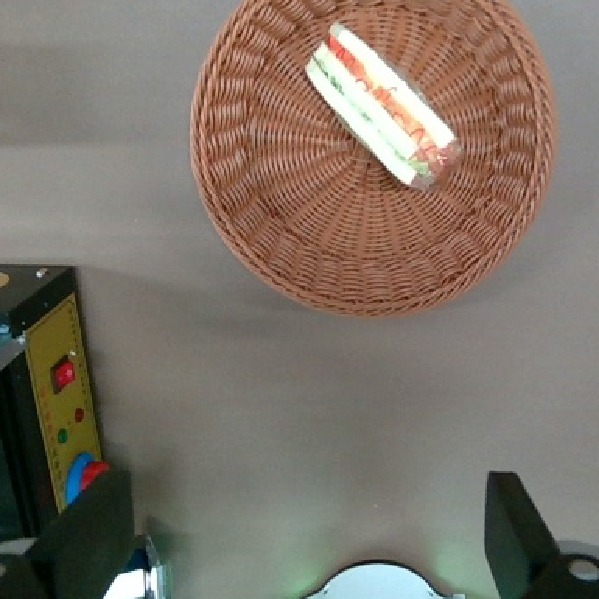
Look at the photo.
If an opening were sized for the sandwich at pixel (383, 105) but the basket at pixel (265, 203) needed to pass through, would it be too narrow or too wide?
Too narrow.

In a horizontally flipped copy of this image, which side of the yellow panel at pixel (56, 389) would the sandwich at pixel (383, 105) be on, left or right?
Left.

If this camera image were flipped horizontally twice, which side of the sandwich at pixel (383, 105) would the yellow panel at pixel (56, 389) be on: right or left?
Left.

